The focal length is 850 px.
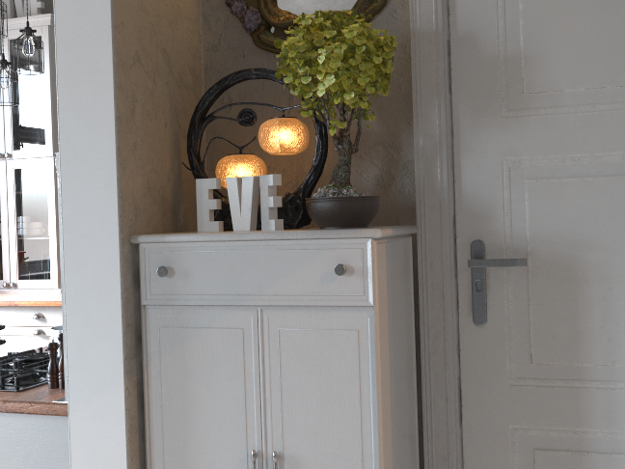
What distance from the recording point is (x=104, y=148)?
7.08 ft

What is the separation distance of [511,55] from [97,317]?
1266 mm

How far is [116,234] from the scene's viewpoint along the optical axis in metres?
2.15

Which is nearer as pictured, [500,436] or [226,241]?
[226,241]

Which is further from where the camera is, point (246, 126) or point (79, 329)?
point (246, 126)

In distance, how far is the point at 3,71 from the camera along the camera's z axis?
15.5ft

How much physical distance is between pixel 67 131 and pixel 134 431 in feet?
2.57

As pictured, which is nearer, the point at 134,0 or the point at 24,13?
the point at 134,0

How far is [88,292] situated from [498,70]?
1.21 meters

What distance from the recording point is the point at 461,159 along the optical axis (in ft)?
7.46

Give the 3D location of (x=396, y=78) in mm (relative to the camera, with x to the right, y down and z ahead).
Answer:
(234, -431, 2353)

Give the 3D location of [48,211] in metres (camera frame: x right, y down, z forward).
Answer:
(-1.81, -0.16, 5.90)

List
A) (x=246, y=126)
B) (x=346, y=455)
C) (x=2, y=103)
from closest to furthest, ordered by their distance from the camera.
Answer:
(x=346, y=455) → (x=246, y=126) → (x=2, y=103)

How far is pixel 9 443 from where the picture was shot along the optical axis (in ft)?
7.73

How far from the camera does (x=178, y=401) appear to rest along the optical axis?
85.0 inches

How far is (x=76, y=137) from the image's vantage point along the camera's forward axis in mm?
2187

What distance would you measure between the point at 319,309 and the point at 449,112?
67cm

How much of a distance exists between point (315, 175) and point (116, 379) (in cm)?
73

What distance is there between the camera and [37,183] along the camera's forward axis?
19.5 feet

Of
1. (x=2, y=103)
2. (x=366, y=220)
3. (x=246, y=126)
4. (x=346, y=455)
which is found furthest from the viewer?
(x=2, y=103)

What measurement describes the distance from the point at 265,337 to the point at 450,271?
54 cm

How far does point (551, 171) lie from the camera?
220 centimetres

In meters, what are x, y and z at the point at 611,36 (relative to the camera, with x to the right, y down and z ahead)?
(0.75, -0.50, 2.13)
